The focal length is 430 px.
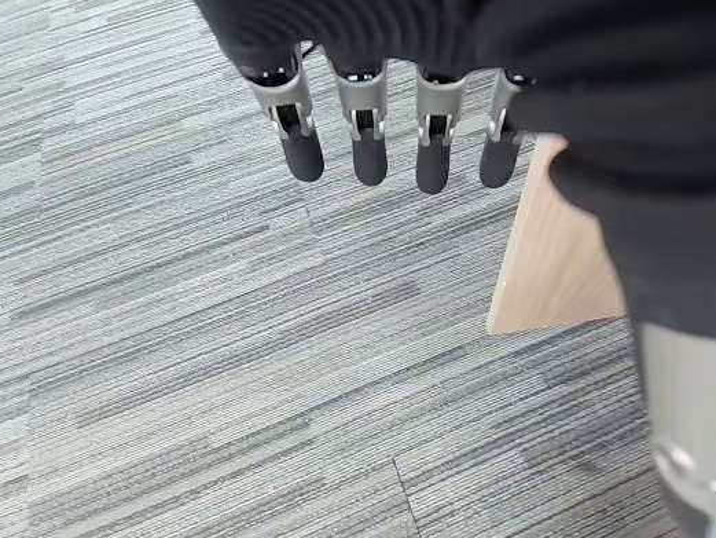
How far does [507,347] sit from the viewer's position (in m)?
0.497

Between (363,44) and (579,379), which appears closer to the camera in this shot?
(363,44)

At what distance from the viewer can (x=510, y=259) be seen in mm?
331

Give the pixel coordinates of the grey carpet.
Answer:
(183, 337)

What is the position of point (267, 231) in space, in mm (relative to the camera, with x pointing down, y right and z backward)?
(-53, -131, -637)

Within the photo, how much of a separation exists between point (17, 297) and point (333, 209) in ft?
1.515

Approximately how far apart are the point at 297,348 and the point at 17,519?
0.350 metres

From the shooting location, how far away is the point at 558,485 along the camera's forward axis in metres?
0.421

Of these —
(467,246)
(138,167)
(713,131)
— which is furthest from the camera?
(138,167)

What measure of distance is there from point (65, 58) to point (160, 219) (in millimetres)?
530

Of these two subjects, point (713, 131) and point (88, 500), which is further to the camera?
point (88, 500)

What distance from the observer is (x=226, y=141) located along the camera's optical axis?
748mm

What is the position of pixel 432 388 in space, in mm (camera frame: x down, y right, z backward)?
(138, 85, -487)

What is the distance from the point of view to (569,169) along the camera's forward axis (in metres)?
0.067

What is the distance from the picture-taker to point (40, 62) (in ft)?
3.067

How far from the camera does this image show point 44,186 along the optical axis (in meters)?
0.747

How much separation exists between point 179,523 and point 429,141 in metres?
0.486

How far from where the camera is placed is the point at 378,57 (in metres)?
0.082
